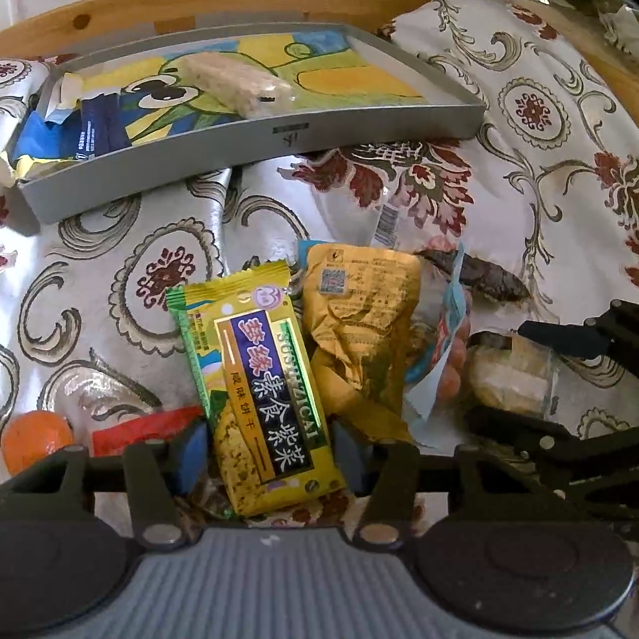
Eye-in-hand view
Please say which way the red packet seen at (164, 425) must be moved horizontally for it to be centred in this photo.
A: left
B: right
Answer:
B
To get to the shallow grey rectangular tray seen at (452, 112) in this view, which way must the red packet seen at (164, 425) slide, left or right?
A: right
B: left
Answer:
A
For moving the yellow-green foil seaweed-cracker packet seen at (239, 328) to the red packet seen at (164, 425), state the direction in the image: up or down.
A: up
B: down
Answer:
B
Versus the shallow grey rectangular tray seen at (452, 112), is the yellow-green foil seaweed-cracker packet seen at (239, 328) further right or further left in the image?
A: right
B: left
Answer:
B
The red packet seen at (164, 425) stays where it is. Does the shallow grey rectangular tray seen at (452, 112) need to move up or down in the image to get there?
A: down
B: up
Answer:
A
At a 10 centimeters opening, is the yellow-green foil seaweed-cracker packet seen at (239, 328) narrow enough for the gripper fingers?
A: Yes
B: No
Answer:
A
